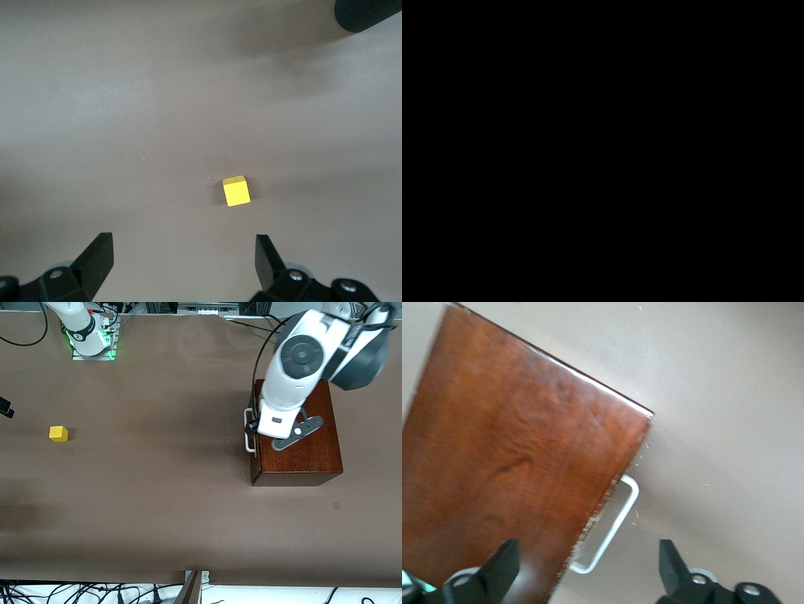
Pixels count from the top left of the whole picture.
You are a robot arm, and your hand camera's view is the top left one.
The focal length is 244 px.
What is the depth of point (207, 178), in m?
0.57
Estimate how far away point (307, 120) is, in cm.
53.5
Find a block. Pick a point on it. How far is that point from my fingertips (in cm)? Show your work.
Where the fingertips would meet: at (186, 240), depth ≈ 16.4 cm
Block: at (236, 191), depth ≈ 51.7 cm
Ahead = object depth − fingertip depth = 51.7 − 16.4 = 35.3 cm
Right of the fingertips ≈ 8.3 cm
Down from the fingertips ≈ 2.4 cm
Straight-line distance = √(ahead² + right² + down²) = √(35.3² + 8.3² + 2.4²) = 36.3 cm
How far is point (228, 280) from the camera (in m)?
0.61
